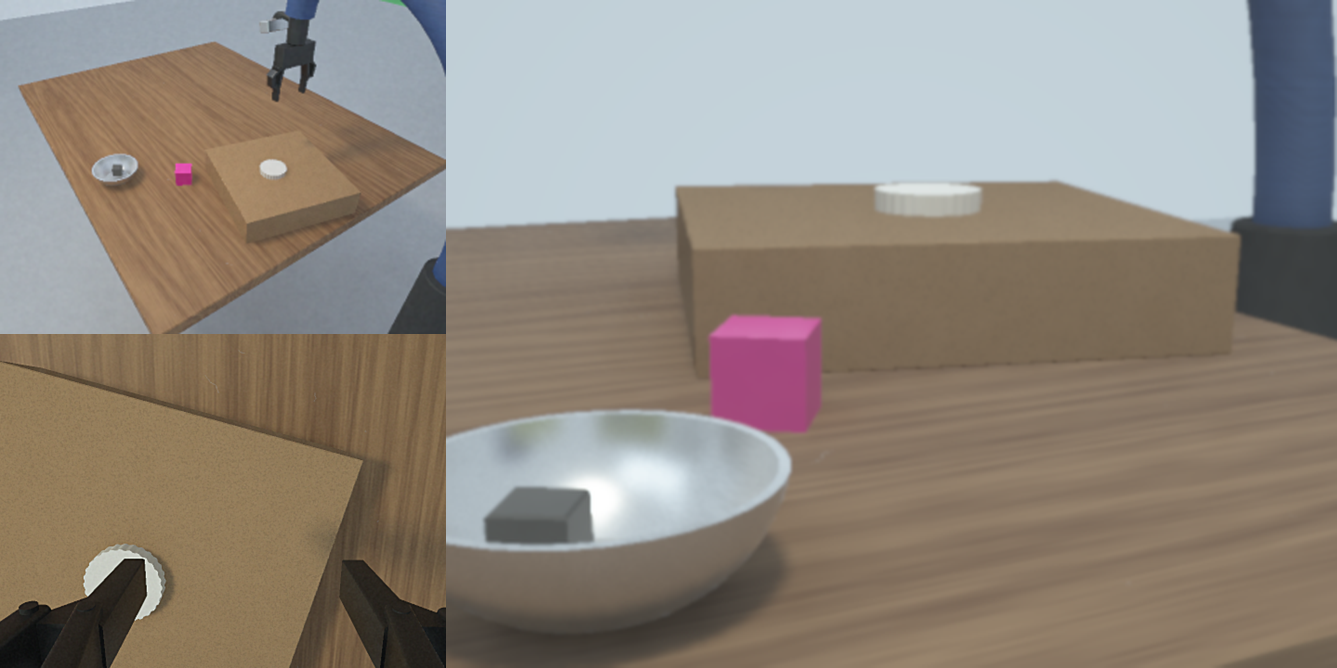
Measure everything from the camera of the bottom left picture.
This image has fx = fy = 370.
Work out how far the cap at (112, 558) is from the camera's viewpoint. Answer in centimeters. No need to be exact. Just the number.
27
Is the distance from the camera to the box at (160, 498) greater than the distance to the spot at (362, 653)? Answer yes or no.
No.
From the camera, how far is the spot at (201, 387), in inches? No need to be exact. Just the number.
12
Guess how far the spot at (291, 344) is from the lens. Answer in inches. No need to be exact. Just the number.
11
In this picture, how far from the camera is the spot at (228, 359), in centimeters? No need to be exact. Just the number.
29
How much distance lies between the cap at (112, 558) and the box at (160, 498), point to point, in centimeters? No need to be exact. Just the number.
6
